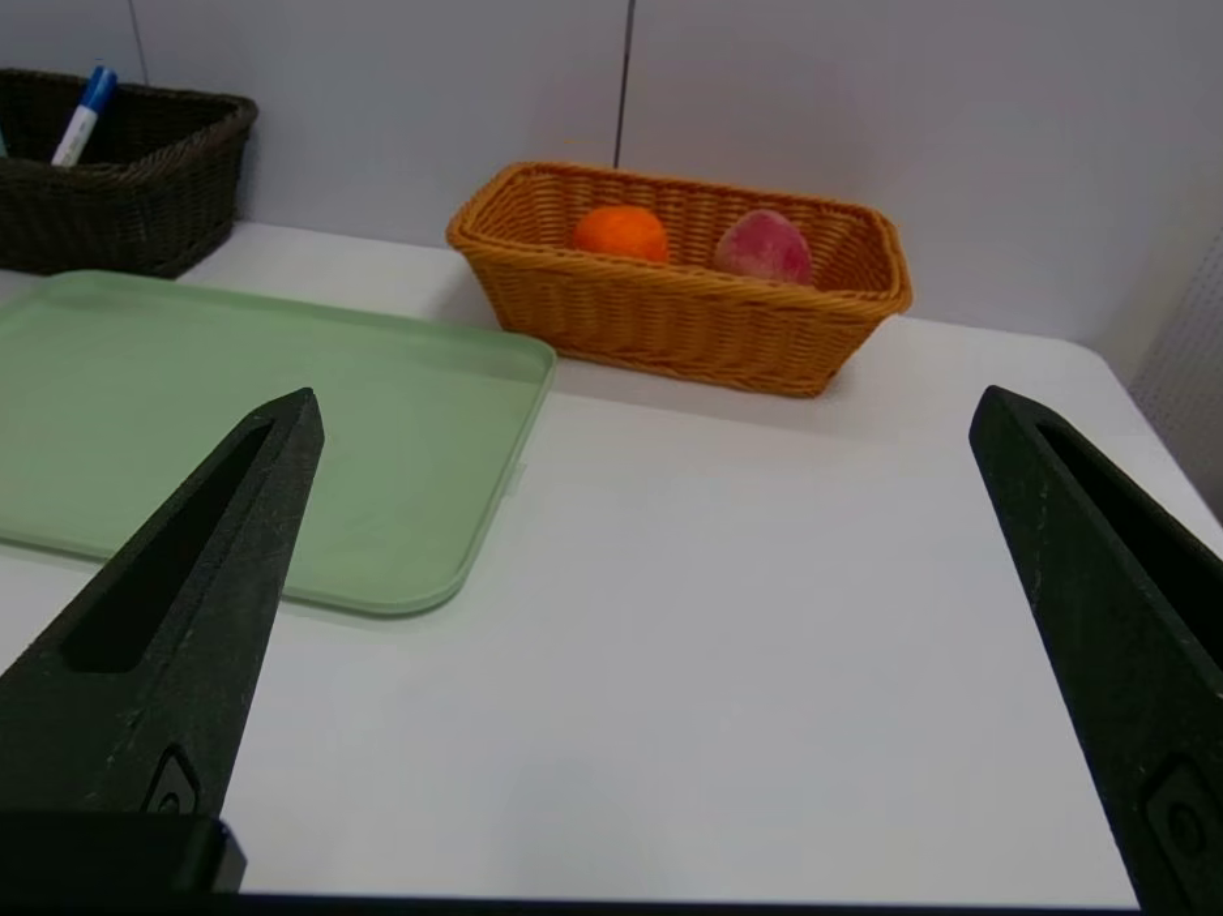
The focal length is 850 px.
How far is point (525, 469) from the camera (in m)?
0.481
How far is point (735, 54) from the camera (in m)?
0.607
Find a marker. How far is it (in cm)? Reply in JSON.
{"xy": [102, 82], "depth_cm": 67.9}
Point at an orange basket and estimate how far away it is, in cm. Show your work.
Position in the image: (683, 320)
Edge pixels: (459, 249), (904, 310)
Size in the image = √((904 - 459)² + (310 - 249)²) = 449 px
True size ≈ 26.7 cm
Depth = focal length · true size / size in the image = 850 · 26.7 / 449 = 50.5 cm
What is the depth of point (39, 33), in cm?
70.3
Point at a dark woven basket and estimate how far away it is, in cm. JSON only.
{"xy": [125, 213], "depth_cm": 58.6}
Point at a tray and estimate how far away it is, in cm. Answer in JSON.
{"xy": [21, 437], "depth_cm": 46.1}
